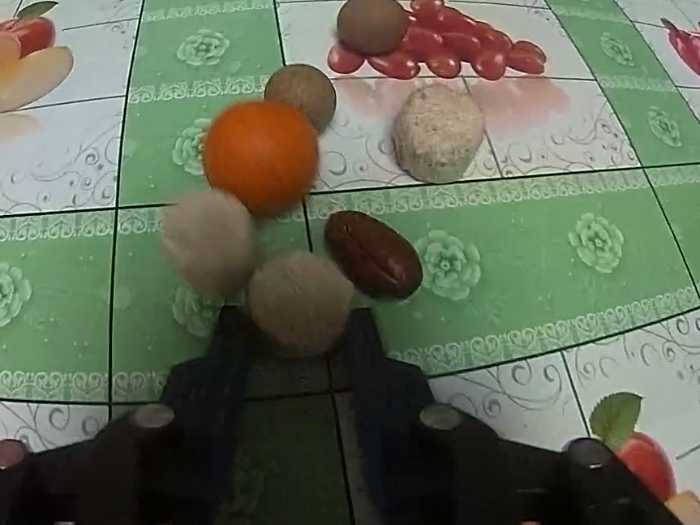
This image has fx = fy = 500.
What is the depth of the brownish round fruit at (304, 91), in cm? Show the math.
True span: about 2.3 cm
Edge pixels: (273, 72), (335, 111)
Apparent span = sqrt((335 - 273)^2 + (111 - 72)^2) = 73 px
Depth = focal length * true span / apparent span = 500 * 2.3 / 73 = 15.8 cm
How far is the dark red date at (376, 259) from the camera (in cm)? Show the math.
True span: about 3.1 cm
Edge pixels: (331, 214), (411, 294)
Apparent span = sqrt((411 - 331)^2 + (294 - 214)^2) = 113 px
Depth = focal length * true span / apparent span = 500 * 3.1 / 113 = 13.7 cm
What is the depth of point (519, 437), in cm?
11.1
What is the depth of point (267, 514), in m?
0.101
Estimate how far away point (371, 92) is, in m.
0.175
